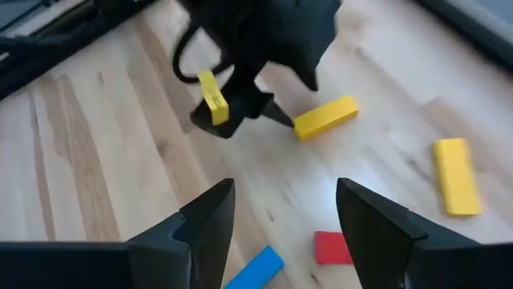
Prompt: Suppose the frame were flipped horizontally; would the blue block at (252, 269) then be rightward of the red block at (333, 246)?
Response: yes

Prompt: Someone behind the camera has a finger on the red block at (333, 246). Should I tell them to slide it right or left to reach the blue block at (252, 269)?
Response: left

